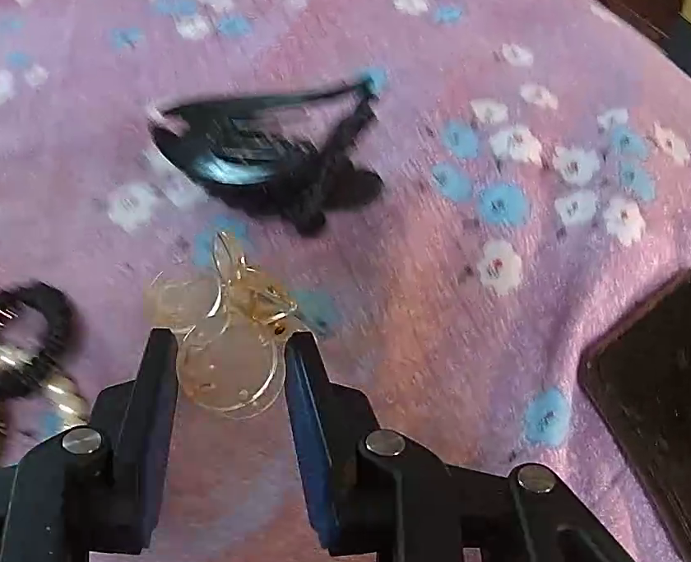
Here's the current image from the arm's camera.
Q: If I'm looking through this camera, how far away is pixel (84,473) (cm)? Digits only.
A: 6.4
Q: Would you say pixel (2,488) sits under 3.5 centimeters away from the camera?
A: no
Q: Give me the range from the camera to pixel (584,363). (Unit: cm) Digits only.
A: 14.3
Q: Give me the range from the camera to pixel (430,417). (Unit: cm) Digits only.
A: 14.6
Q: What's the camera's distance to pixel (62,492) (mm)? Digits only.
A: 58
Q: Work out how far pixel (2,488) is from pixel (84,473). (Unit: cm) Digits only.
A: 1.4
